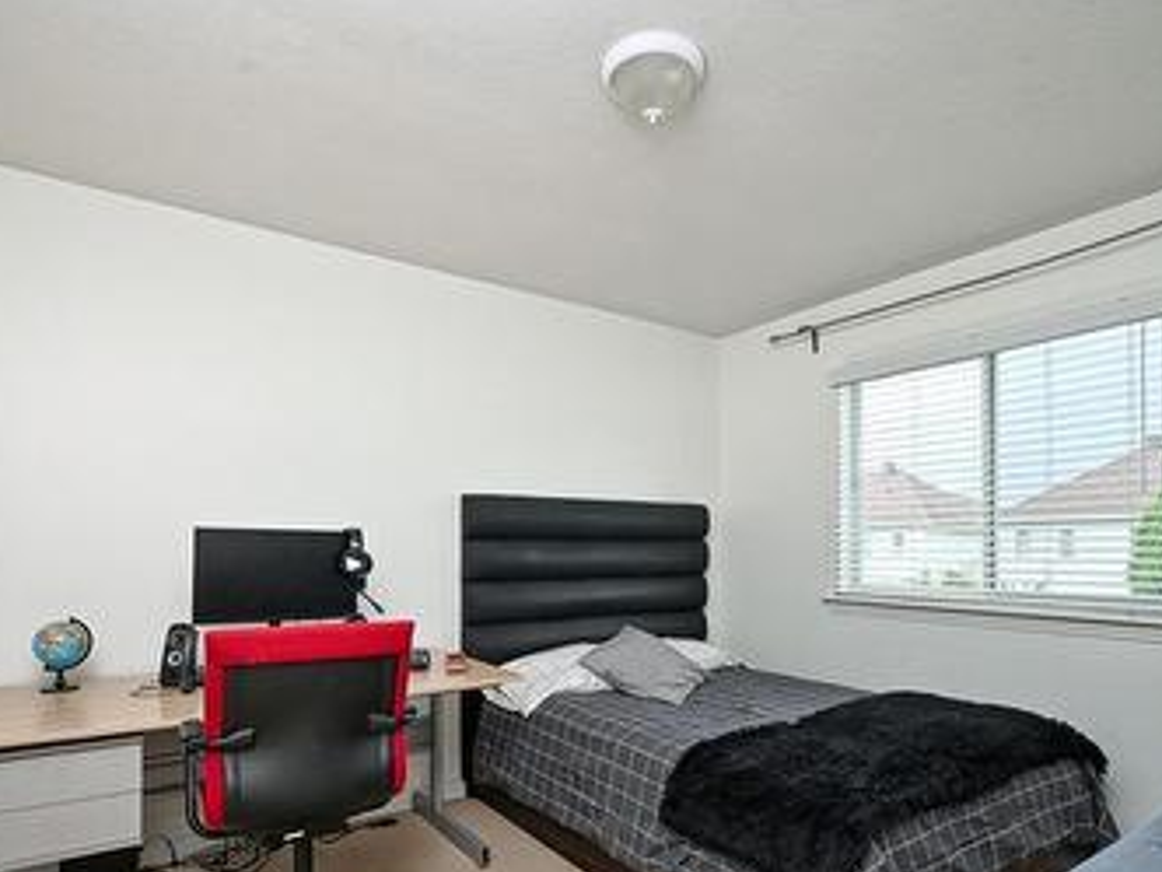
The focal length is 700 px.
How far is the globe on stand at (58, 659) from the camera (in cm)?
232.6
